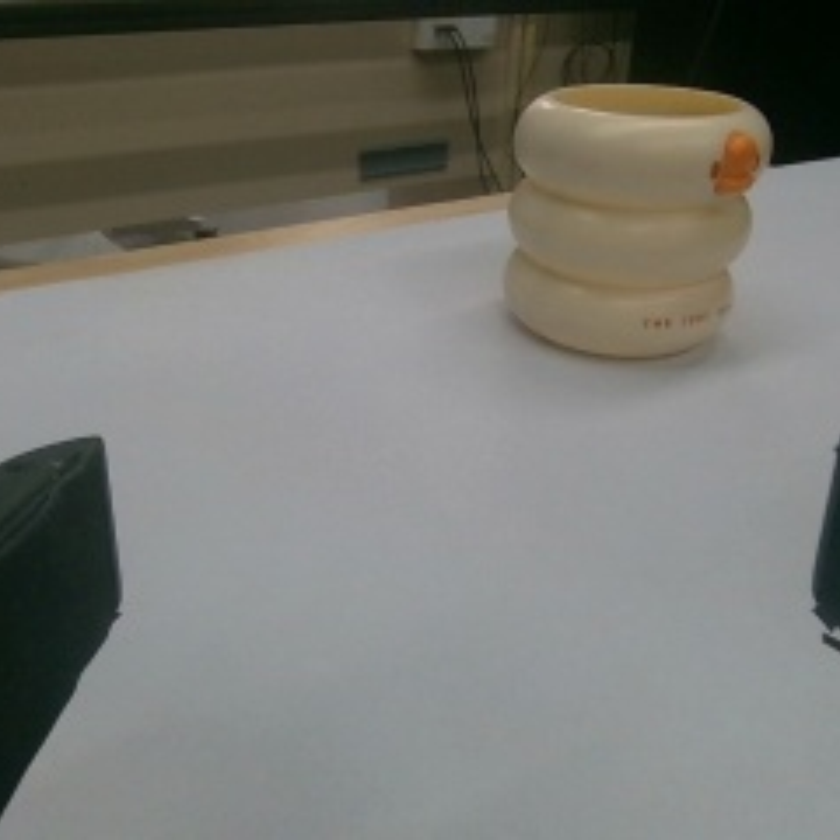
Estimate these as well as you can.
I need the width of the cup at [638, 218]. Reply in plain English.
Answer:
The width across the cup at [638, 218] works out to 3.8 inches.
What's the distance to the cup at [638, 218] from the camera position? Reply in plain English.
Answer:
The distance between the lens and the cup at [638, 218] is 11.6 inches.
